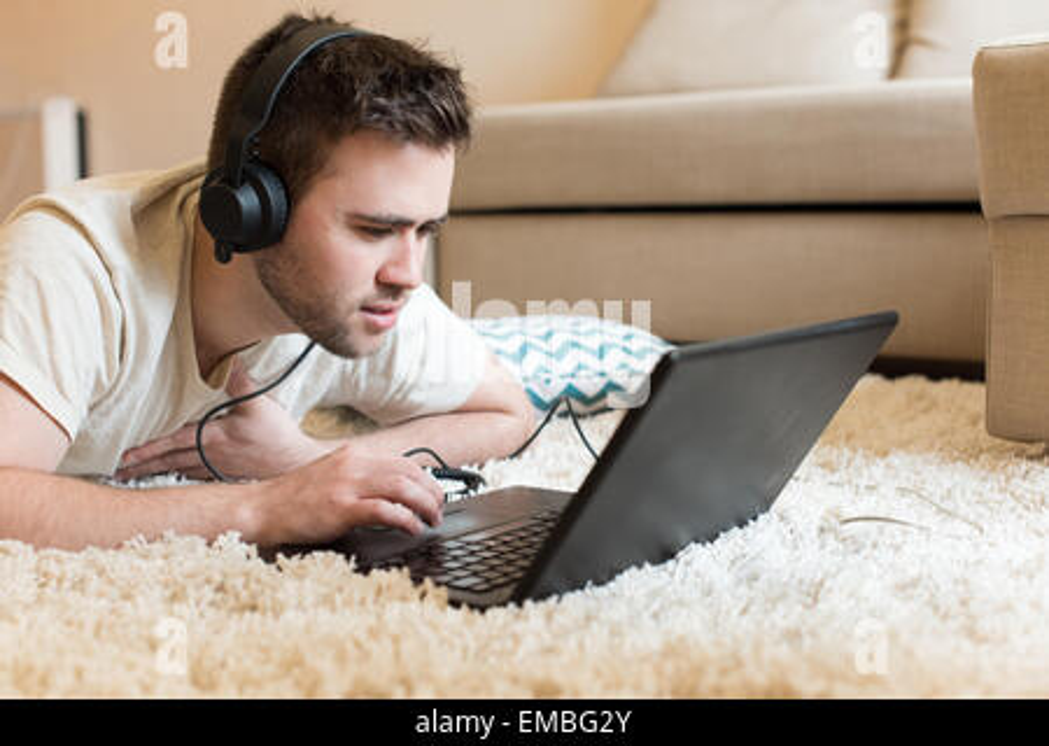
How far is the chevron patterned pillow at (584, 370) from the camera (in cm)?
151.1
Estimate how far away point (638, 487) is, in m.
0.67
